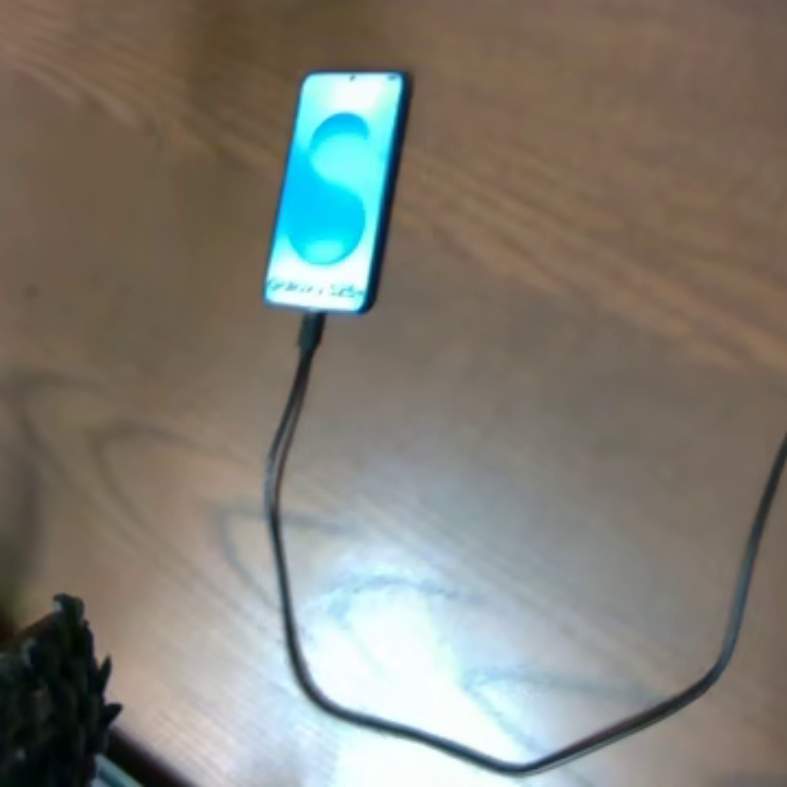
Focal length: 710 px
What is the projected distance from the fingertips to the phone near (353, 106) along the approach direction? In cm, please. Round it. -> The phone near (353, 106) is 42 centimetres ahead.
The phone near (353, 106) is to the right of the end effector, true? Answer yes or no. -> no
